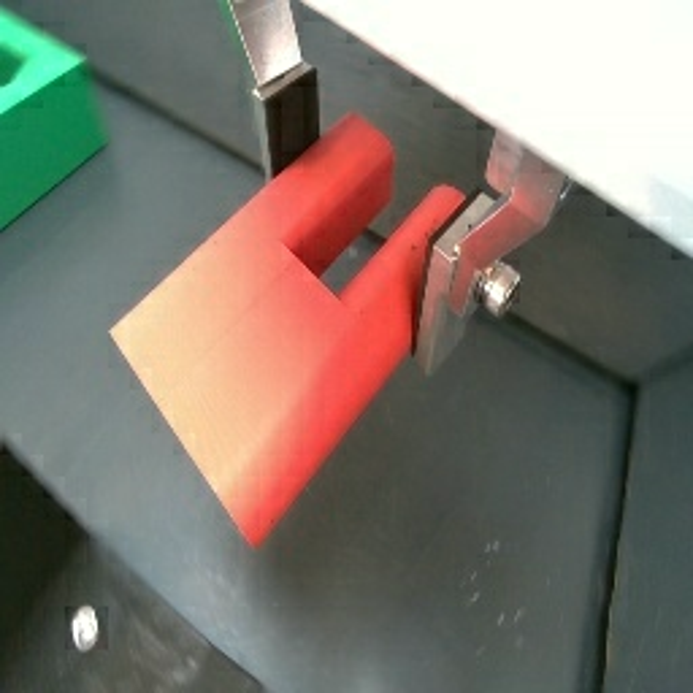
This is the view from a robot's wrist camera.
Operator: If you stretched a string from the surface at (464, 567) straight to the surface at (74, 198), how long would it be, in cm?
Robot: It comes to 31.1 cm.
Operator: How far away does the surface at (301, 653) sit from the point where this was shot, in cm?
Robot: Maybe 18.2 cm.
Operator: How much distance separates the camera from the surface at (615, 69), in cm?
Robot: Looks like 6.2 cm.
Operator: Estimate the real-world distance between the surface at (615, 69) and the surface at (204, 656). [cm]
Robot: Straight line: 19.4 cm.
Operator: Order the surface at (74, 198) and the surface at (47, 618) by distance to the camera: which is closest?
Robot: The nearer one is the surface at (47, 618).
